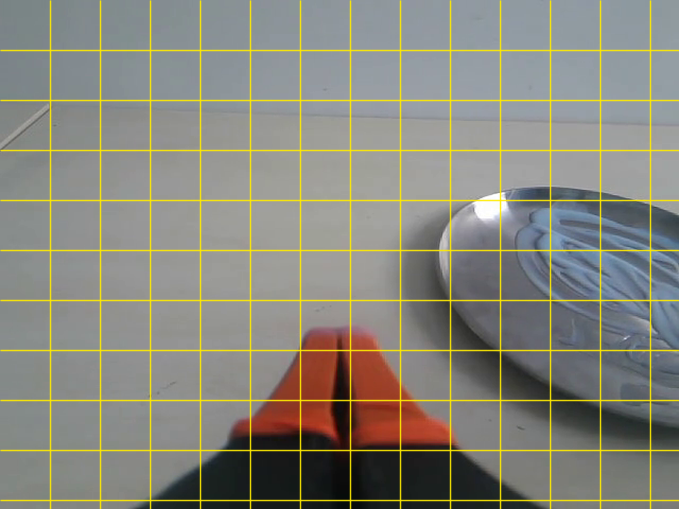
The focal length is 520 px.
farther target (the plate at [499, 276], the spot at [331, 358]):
The plate at [499, 276].
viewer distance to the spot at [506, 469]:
11 inches.
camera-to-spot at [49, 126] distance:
23 inches.
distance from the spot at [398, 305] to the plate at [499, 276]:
3 inches.
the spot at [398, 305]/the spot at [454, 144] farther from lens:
The spot at [454, 144].
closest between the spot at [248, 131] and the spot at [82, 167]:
The spot at [82, 167].
